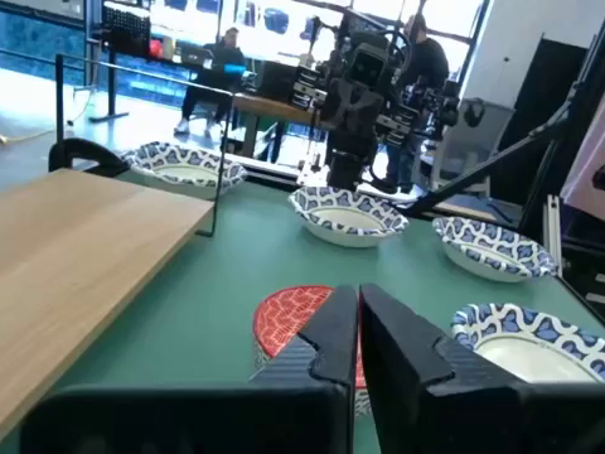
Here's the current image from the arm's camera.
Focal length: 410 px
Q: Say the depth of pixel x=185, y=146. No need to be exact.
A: Looks like 81 cm.
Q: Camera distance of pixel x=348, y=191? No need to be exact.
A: Maybe 71 cm.
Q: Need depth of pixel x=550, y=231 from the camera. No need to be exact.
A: It's 72 cm away.
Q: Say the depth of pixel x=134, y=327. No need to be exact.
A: Its depth is about 34 cm.
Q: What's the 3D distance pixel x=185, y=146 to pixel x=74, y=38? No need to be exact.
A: Straight line: 442 cm.
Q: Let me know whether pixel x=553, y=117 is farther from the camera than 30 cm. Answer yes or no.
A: yes
